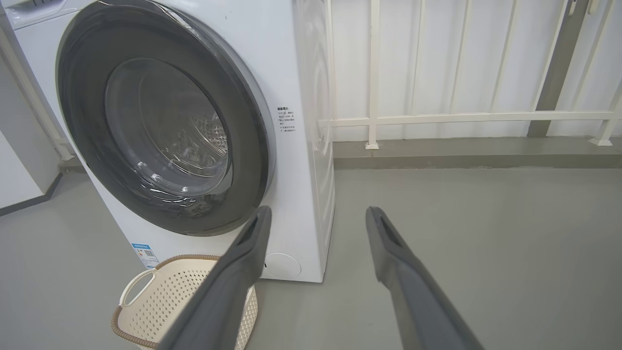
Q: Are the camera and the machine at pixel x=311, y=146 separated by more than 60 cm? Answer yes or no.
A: no
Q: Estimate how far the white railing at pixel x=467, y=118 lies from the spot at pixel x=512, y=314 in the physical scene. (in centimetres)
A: about 89.5 cm
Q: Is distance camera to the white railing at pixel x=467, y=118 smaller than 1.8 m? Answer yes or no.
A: yes
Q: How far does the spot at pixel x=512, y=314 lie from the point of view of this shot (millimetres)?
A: about 506 mm
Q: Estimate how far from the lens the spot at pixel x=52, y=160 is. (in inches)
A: about 59.2 in
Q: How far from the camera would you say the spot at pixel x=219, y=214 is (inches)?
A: about 20.2 in
